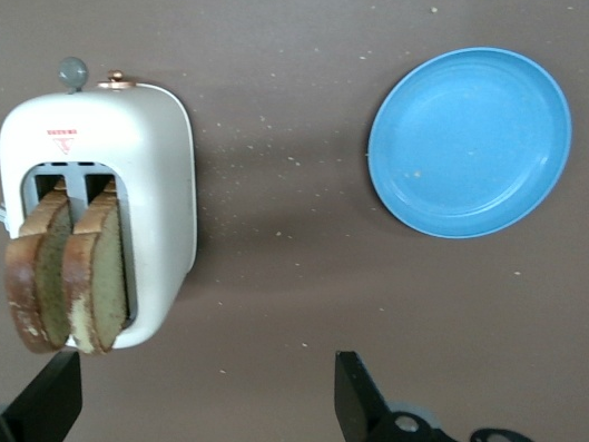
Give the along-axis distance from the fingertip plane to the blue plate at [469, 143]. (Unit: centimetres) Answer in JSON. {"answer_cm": 30.2}
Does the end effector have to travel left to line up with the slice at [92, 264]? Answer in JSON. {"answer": true}
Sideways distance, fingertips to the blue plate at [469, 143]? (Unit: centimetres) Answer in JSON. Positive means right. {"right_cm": 25.7}
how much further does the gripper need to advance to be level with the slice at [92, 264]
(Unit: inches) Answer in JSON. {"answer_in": 4.8}
